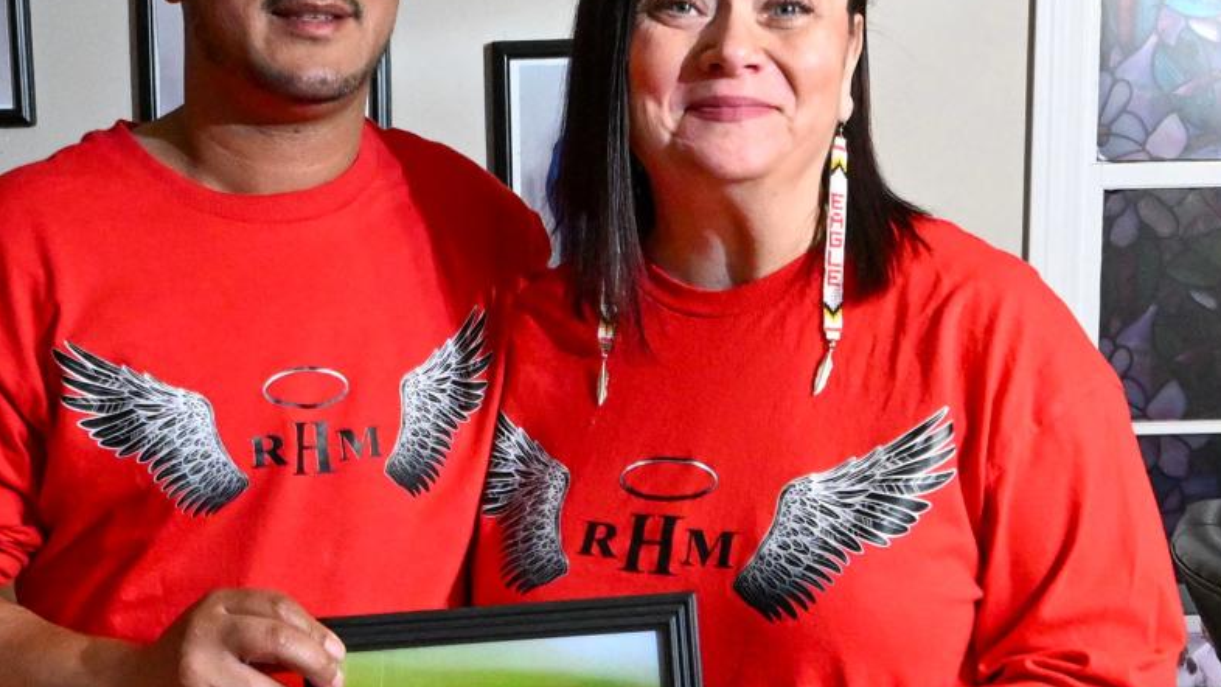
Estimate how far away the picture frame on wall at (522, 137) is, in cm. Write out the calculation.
Opposite edges: (562, 40), (551, 232)
Real size: about 26.9 cm
Size in the image = sqrt((562 - 551)^2 + (232 - 40)^2) = 192 px
Focal length: about 1670 px
Distance from the camera = focal length * real size / size in the image = 1670 * 26.9 / 192 = 234.0 cm
